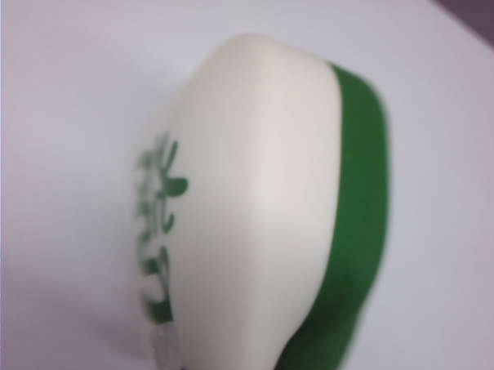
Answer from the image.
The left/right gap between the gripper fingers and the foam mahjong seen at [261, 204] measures 0.3 in to the right.
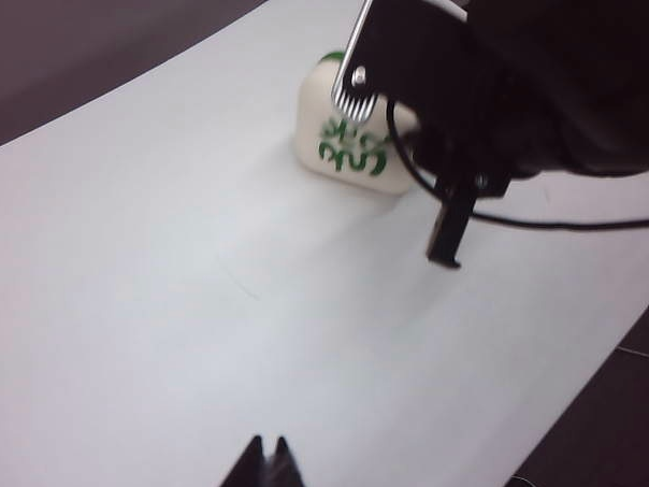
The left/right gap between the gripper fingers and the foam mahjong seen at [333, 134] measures 0.8 in to the right.
